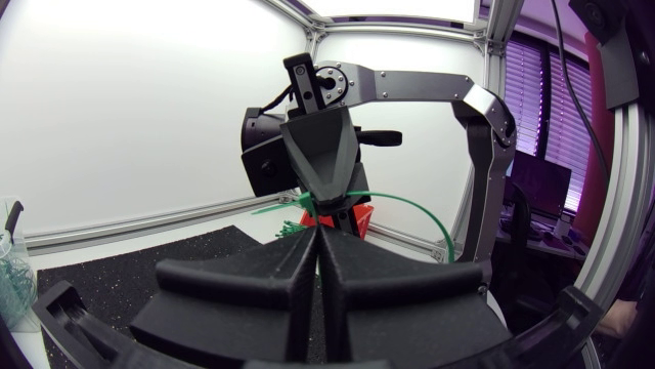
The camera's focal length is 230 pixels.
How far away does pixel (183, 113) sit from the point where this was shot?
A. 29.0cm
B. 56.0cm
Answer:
B
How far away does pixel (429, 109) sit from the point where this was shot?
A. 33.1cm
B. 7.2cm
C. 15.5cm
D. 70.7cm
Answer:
D
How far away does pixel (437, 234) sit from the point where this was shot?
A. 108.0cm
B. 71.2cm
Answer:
B
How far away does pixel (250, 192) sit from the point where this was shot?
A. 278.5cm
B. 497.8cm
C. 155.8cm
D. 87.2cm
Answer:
D
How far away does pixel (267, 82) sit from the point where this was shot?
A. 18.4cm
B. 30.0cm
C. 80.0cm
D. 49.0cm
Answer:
C
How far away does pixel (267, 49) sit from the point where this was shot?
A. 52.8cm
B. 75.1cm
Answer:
B
